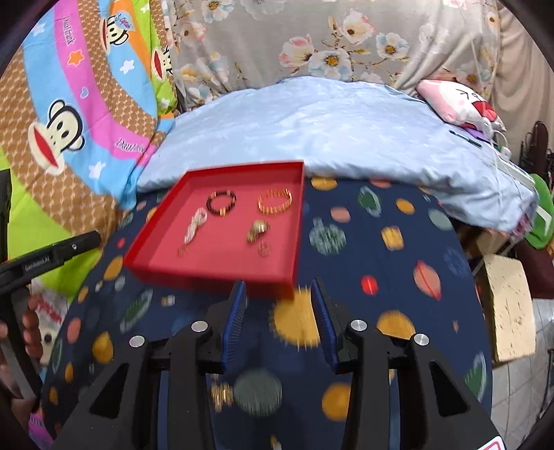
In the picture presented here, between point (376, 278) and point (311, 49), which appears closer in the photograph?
point (376, 278)

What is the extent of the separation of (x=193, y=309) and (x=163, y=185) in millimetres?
330

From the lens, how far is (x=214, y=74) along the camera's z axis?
876 mm

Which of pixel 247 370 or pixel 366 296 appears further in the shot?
pixel 366 296

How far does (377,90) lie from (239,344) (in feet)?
3.725

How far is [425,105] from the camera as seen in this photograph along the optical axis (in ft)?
2.269

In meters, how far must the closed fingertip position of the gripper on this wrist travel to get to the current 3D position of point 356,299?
0.136

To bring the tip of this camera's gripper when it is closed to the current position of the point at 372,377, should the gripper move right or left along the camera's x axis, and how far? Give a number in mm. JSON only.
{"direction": "right", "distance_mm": 28}

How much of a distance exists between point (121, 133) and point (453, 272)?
873 mm

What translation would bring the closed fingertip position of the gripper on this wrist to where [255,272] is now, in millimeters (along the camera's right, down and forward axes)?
(-31, 14, 142)

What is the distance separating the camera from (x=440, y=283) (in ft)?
0.708

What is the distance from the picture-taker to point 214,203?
38.5cm

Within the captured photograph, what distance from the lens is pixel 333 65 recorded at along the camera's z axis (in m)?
0.794

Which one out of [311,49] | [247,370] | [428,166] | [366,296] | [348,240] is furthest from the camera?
[311,49]

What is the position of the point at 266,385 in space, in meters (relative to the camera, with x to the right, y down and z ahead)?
(-0.011, 0.150, 0.172)

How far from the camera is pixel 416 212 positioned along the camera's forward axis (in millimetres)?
312

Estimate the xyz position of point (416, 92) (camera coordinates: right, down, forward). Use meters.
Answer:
(0.697, -0.706, 0.738)

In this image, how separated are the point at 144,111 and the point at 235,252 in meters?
0.681

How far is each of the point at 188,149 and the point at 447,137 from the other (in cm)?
77.9

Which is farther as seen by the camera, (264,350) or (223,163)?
(223,163)

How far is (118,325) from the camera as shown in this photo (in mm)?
224

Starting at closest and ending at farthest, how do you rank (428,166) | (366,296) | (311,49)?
1. (366,296)
2. (428,166)
3. (311,49)

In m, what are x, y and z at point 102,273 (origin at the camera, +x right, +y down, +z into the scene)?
(-0.332, 0.077, 0.300)

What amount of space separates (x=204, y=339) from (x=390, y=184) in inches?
16.17

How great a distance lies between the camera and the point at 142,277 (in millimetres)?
261

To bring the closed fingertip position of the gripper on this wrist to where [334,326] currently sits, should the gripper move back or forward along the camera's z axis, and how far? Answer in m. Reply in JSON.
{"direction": "back", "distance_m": 0.050}

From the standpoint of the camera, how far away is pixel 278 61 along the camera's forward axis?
817mm
